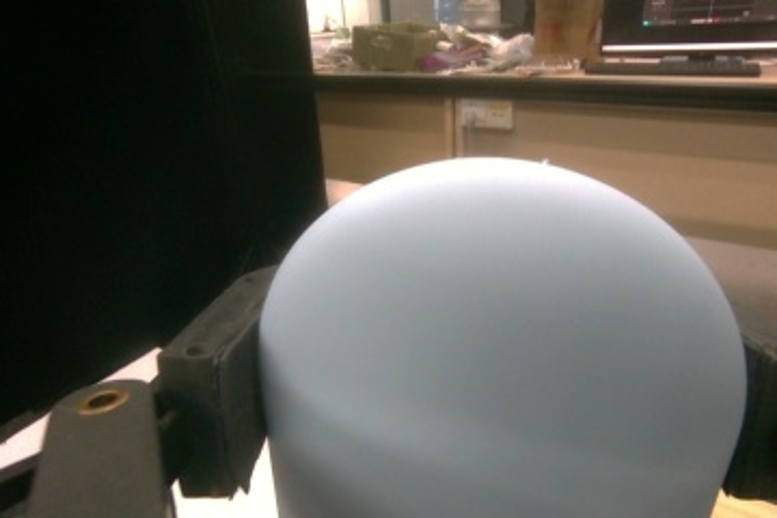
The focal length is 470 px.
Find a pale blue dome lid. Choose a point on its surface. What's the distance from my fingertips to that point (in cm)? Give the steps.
Where the fingertips would meet: pixel (459, 286), depth ≈ 11.2 cm
Pale blue dome lid: pixel (503, 348), depth ≈ 6.3 cm
Ahead = object depth − fingertip depth = 6.3 − 11.2 = -4.9 cm
Right of the fingertips ≈ 0.2 cm
Down from the fingertips ≈ 0.6 cm
Distance = √(ahead² + right² + down²) = √((-4.9)² + 0.2² + 0.6²) = 4.9 cm
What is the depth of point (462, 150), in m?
1.646
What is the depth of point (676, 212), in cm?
143.6
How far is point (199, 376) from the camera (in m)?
0.067
